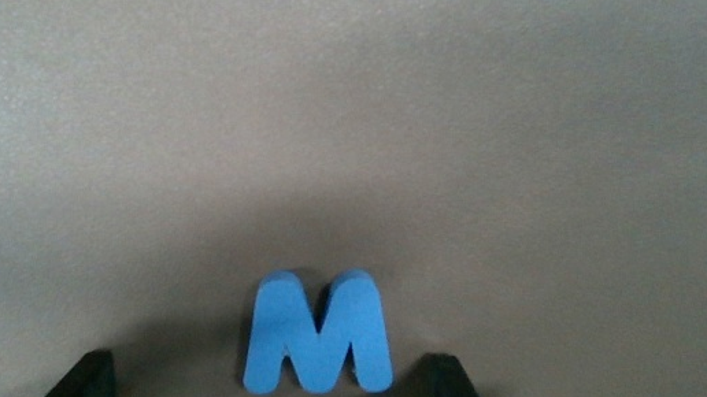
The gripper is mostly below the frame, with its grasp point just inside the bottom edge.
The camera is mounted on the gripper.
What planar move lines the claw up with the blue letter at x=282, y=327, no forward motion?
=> 0.4 centimeters right and 2.8 centimeters up
